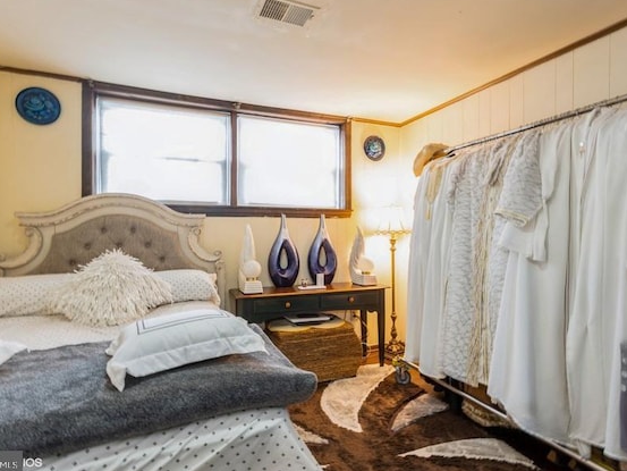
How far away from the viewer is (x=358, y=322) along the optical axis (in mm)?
3185

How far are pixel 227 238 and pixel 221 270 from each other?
0.28 meters

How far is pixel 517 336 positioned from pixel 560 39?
1613 mm

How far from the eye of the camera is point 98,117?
250 cm

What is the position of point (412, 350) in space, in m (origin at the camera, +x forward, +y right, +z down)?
(2.24, 0.63, 0.74)

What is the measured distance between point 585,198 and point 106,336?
2136 millimetres

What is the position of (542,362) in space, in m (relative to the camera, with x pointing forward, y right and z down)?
(1.46, 0.95, 0.53)

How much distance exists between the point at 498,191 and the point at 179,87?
87.6 inches

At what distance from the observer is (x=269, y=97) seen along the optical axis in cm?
270

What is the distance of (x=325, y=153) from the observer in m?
3.20

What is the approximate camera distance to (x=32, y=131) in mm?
2296

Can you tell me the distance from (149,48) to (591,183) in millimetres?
2293

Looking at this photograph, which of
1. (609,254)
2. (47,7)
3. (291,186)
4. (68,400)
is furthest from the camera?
(291,186)

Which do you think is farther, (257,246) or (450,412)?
(257,246)

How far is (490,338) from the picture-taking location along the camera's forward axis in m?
1.72

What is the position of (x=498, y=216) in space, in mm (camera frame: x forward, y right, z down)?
(1673, 883, -93)

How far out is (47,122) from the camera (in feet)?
7.58

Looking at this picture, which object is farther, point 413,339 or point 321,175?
point 321,175

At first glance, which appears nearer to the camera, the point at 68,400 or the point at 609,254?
the point at 68,400

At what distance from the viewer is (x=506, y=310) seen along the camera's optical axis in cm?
157

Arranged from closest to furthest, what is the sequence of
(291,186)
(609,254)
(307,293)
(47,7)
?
(609,254) < (47,7) < (307,293) < (291,186)

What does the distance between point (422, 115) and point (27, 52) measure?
287 centimetres

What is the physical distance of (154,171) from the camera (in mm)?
2651
